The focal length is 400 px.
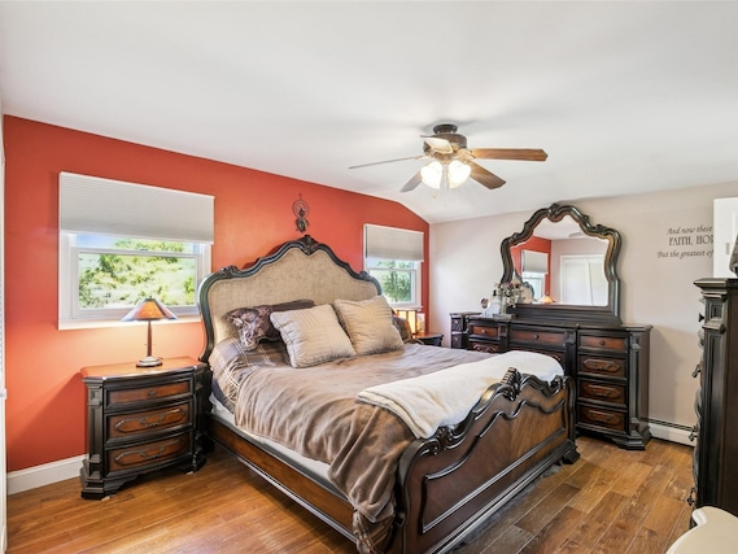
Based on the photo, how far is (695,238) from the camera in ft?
10.8

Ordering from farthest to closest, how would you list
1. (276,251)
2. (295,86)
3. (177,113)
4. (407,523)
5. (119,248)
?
(276,251) > (119,248) > (177,113) > (295,86) > (407,523)

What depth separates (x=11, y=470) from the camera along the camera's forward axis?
8.70ft

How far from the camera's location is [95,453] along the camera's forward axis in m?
2.57

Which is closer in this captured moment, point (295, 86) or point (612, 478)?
point (295, 86)

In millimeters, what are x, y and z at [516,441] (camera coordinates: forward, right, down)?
(2382, 899, 998)

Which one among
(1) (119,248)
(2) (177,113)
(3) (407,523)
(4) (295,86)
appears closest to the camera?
(3) (407,523)

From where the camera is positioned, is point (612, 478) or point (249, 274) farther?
point (249, 274)

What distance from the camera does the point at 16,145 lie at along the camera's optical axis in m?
2.65

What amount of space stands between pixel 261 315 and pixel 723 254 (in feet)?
12.4

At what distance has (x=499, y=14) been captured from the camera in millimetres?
1497

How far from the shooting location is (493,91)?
2087mm

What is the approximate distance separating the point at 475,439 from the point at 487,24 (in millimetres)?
1899

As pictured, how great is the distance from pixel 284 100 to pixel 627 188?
310 centimetres

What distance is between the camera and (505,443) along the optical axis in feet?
7.47

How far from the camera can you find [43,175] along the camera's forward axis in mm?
2753

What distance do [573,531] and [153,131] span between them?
363 cm

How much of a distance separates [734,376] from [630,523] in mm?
1569

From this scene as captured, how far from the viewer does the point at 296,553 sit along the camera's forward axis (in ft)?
6.70

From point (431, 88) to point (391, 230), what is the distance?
2.82 m

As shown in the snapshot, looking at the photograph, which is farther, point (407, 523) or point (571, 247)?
point (571, 247)

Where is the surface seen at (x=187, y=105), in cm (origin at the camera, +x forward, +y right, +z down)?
(241, -107, -101)

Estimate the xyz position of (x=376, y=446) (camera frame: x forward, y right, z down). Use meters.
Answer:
(1.75, 0.04, 0.74)
